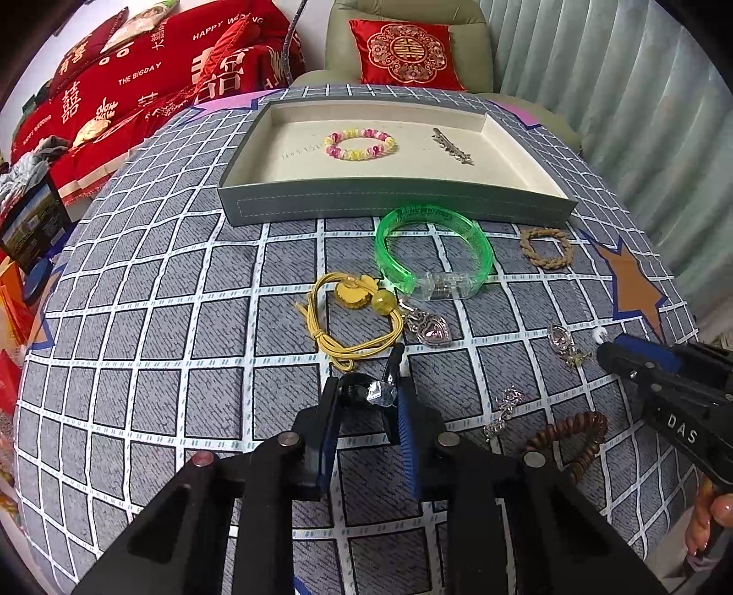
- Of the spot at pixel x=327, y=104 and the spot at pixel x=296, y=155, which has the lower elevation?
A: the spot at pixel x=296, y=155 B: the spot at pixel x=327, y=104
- A
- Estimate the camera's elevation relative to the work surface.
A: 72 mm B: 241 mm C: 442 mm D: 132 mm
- D
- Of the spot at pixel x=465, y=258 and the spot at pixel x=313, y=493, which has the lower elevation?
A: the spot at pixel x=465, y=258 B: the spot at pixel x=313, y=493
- A
